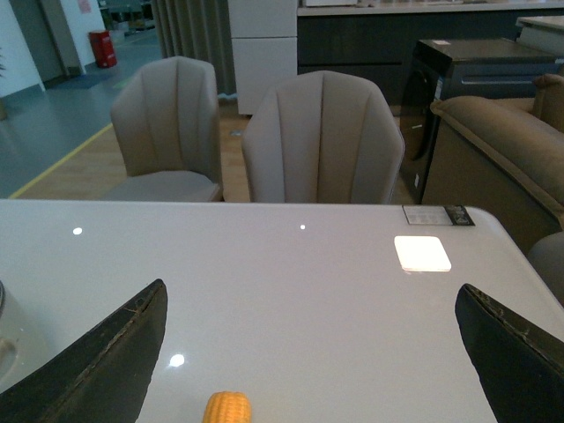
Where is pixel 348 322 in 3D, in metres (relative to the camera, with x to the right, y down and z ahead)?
(0.101, 0.163, 0.533)

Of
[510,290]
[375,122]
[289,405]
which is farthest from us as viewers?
[375,122]

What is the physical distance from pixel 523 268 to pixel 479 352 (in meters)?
0.669

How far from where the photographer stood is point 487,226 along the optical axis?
738 millimetres

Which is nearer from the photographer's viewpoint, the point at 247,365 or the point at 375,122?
the point at 247,365

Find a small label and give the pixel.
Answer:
[437, 214]

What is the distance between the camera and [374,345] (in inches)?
19.62

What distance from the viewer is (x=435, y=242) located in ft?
2.286

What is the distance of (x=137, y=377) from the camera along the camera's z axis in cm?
8.3

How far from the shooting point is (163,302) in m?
0.097

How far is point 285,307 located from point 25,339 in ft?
1.130

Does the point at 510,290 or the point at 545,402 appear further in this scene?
the point at 510,290

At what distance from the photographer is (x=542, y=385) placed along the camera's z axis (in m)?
0.071

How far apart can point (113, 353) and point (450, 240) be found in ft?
2.400

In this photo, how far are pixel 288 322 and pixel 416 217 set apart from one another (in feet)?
1.332

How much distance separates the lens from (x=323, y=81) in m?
1.014

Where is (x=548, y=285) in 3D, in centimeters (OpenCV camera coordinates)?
(47.4, 12.3, 61.8)

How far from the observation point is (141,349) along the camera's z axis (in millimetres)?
84
